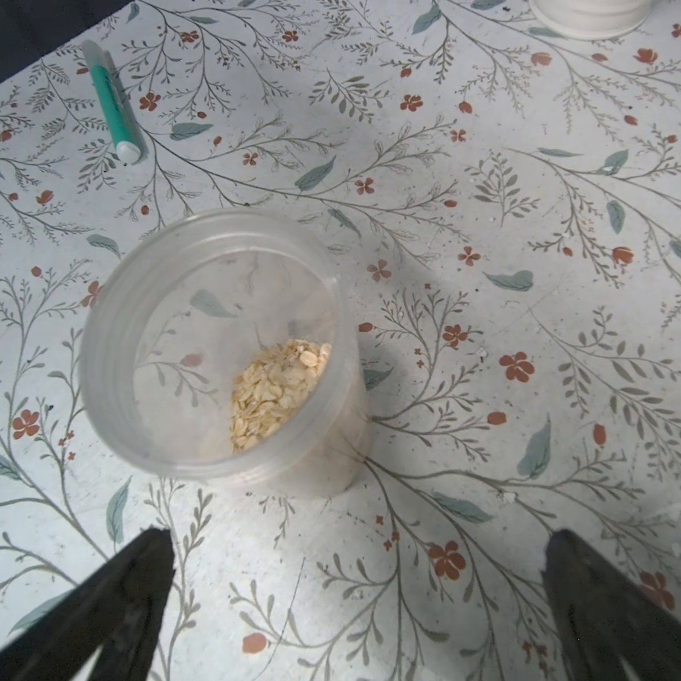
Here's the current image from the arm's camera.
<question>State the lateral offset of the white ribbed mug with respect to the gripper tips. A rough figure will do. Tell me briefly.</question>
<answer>From here, 7 in right.</answer>
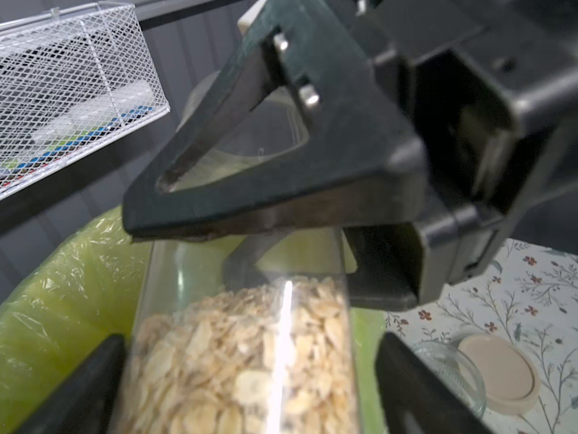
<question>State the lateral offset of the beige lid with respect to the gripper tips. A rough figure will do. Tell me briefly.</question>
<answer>From here, 12 in right.</answer>
